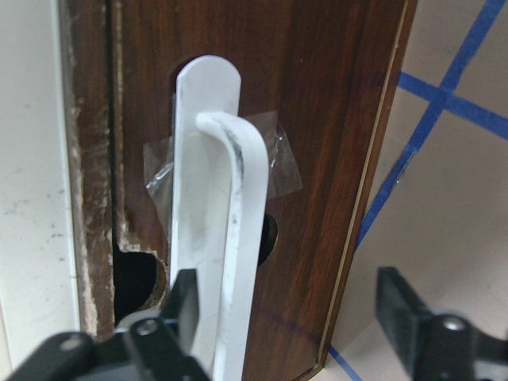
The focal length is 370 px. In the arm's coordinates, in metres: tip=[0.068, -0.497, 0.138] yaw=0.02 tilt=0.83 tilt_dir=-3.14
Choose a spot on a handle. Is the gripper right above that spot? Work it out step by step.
Handle: at (230, 230)
Spot straight below the gripper: (432, 217)
Error right in the image ≈ -0.004 m
Error up in the image ≈ 0.026 m (measured in the arm's xy plane; from this camera angle, the point appears below the landing spot)
Image right, in the arm's axes = (cos(yaw), sin(yaw)) = (cos(0.02), sin(0.02)) = (1.000, 0.020)
Image up, in the arm's axes = (-sin(yaw), cos(yaw)) = (-0.020, 1.000)
Move = error right · image right + error up · image up = -0.004 · (1.000, 0.020) + 0.026 · (-0.020, 1.000) = (-0.005, 0.026) m
New position = tip + move = (0.068, -0.497) + (-0.005, 0.026) = (0.063, -0.471) m
Length of the move = √((-0.005)² + 0.026²) = 0.026 m
Lined up (within 0.02 m)? 0.026 ≥ 0.02, so no
